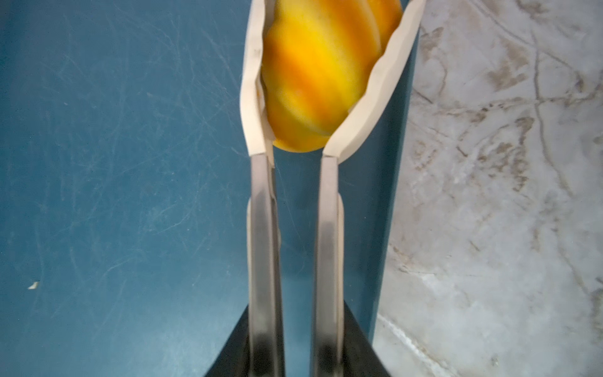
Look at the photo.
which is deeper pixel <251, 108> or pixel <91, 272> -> pixel <91, 272>
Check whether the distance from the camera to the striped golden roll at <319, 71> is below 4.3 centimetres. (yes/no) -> no
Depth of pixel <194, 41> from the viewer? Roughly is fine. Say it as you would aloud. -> thirteen centimetres
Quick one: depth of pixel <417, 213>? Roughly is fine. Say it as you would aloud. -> thirteen centimetres
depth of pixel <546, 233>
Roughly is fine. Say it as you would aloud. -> thirteen centimetres
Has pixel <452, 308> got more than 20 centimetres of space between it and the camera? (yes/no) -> no
